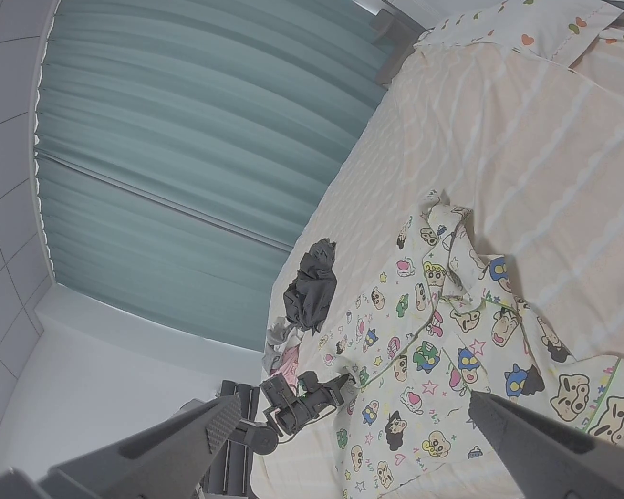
**Question:** Is the surface at (x=523, y=348) farther from the camera than the surface at (x=245, y=187)? Answer yes or no.
**Answer:** No

**Question:** What is the depth value of the surface at (x=525, y=398)?
**Answer:** 6.8 inches

**Question:** Let me know the depth of the surface at (x=202, y=263).
**Answer:** 85.1 inches

**Question:** Pick the farther one: the surface at (x=131, y=287) or the surface at (x=445, y=478).
**Answer:** The surface at (x=131, y=287)

**Question:** what is distance of the surface at (x=323, y=296) to the camera
**Answer:** 32.8 inches

**Question:** How far apart, point to point, are the surface at (x=323, y=296) and the surface at (x=523, y=348)?
**Answer:** 26.4 inches

**Question:** How far is the surface at (x=245, y=187) to the surface at (x=445, y=478)?
**Answer:** 73.2 inches

